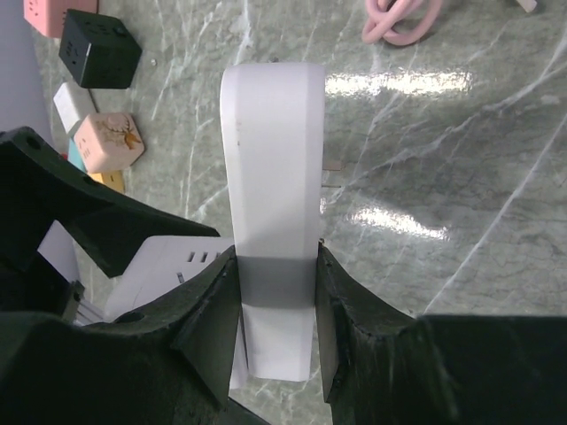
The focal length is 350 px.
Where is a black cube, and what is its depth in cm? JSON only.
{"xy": [99, 50], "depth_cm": 37.0}
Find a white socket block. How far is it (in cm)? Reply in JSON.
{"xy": [272, 102], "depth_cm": 9.9}
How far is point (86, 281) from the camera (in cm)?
68.0
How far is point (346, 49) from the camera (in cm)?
26.0
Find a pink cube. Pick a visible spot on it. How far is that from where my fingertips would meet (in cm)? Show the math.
Where the fingertips would meet: at (277, 254), depth ≈ 14.9 cm
Pink cube: at (109, 142), depth ≈ 41.1 cm
Ahead = object depth - fingertip depth = 41.1 - 14.9 = 26.2 cm
Right of the fingertips ≈ -20.9 cm
Down from the fingertips ≈ -10.0 cm
Total distance = √(ahead² + right² + down²) = √(26.2² + (-20.9)² + (-10.0)²) = 35.0 cm
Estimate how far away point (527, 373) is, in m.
0.030
